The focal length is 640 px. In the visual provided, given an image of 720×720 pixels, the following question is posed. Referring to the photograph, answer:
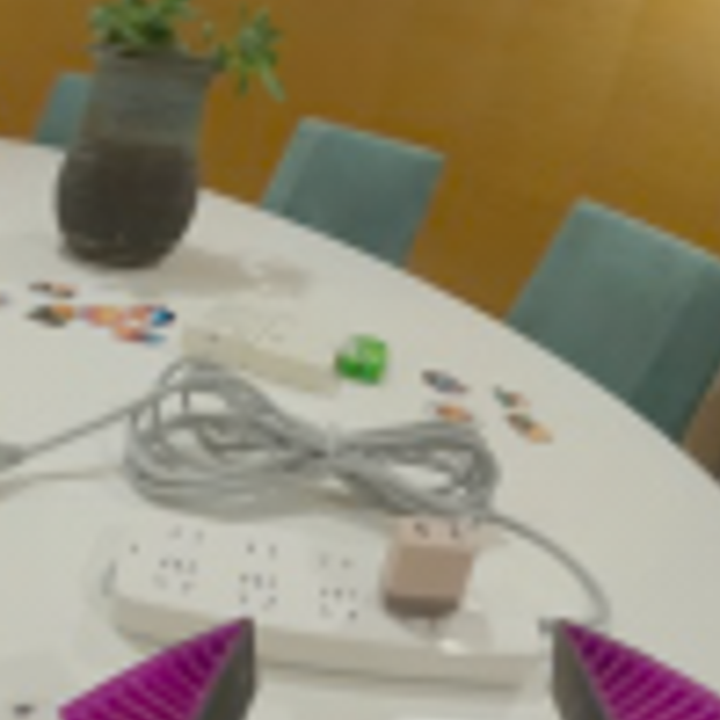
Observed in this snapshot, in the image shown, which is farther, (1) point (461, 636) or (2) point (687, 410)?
(2) point (687, 410)

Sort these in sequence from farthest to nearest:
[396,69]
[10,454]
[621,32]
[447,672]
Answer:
[396,69] → [621,32] → [10,454] → [447,672]

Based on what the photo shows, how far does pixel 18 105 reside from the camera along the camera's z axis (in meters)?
3.00

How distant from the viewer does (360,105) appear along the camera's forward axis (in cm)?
297.0

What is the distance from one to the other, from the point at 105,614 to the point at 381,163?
4.923 ft

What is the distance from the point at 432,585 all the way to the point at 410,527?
32 millimetres

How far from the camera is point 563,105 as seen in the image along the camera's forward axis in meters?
2.44

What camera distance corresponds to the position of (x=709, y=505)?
1.908 ft

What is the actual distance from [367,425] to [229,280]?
1.275 feet

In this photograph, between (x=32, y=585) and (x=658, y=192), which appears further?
(x=658, y=192)

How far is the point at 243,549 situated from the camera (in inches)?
13.10

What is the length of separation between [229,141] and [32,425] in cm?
304.6

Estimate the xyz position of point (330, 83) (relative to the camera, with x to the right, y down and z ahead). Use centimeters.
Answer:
(-16.5, -138.1, 297.5)

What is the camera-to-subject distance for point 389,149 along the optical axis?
5.332 feet

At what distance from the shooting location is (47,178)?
4.093 ft

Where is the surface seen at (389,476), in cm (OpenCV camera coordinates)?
(1.9, 7.8, 42.5)

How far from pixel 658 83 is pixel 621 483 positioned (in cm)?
222.9

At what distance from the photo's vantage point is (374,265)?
1.17m

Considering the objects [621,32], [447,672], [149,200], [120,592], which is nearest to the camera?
[120,592]

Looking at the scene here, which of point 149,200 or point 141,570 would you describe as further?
point 149,200

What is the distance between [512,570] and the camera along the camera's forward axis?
0.42 metres

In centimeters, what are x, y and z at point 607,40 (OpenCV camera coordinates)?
(99.8, -135.6, 227.5)

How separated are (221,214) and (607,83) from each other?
1868 millimetres
